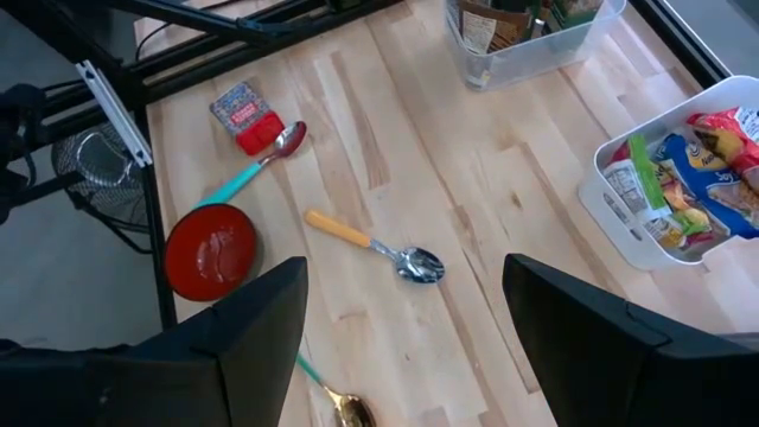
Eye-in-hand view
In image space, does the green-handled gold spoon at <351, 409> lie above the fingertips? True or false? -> false
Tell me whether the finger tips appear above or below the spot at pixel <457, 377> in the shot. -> above
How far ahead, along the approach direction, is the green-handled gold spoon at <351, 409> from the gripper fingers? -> 208 mm
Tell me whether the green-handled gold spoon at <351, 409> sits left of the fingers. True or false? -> true
